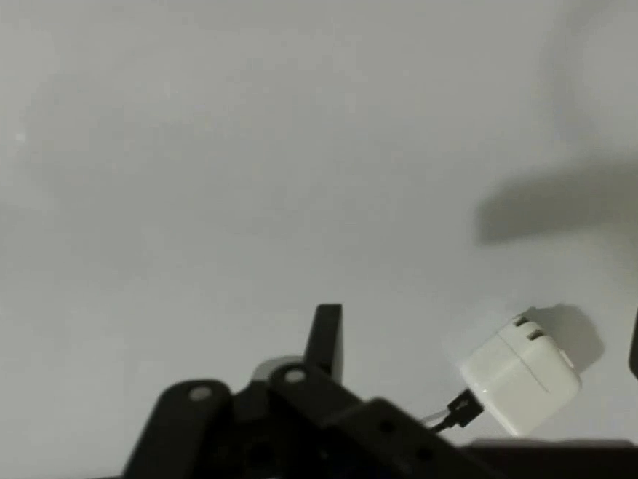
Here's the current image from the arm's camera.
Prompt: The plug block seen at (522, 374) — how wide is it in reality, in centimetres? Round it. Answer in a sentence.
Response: A grasp on the plug block seen at (522, 374) requires a jaw opening of about 5 centimetres.

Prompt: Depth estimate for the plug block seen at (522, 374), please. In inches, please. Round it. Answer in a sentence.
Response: In camera coordinates, the plug block seen at (522, 374) has a depth of 11 inches.

